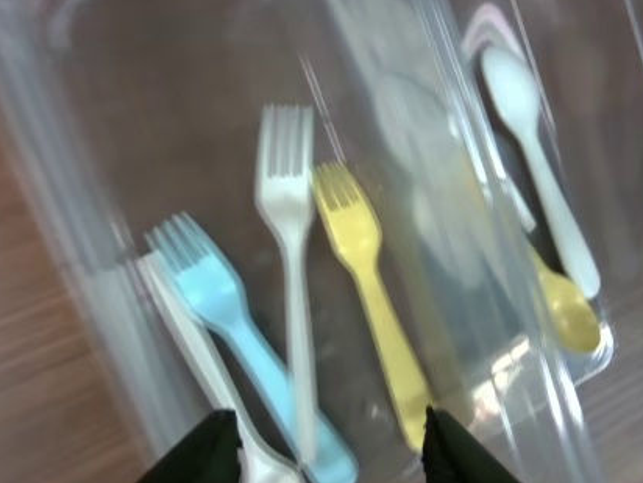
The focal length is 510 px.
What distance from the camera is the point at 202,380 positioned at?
0.778 feet

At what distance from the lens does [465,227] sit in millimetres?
267

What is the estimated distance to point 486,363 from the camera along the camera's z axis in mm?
285

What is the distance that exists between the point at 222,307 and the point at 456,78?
0.175m

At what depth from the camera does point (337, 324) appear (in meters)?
0.261

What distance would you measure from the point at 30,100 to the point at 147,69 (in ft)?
0.168

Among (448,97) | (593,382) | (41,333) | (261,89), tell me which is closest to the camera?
(41,333)

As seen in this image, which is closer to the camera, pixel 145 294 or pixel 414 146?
pixel 145 294

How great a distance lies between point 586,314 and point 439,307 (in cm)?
9.1

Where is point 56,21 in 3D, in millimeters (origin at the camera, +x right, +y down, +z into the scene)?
(-115, -96, 225)

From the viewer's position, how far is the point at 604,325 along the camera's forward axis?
0.313 metres

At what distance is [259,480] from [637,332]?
0.256 m

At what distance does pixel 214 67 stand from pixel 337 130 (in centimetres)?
6.7

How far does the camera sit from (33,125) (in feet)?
0.730

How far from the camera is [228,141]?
246 mm

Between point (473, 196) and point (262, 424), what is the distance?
161 millimetres

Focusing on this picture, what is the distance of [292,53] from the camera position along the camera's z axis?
257 millimetres

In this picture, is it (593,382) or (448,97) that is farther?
(593,382)

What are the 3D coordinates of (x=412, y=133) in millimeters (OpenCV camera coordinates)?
(46, -54, 256)

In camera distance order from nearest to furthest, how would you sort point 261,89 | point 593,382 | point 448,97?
1. point 261,89
2. point 448,97
3. point 593,382

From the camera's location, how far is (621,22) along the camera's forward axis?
0.323 m

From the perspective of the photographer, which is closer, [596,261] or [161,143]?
[161,143]

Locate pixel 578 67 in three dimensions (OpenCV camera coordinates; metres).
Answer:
(0.160, -0.108, 0.312)
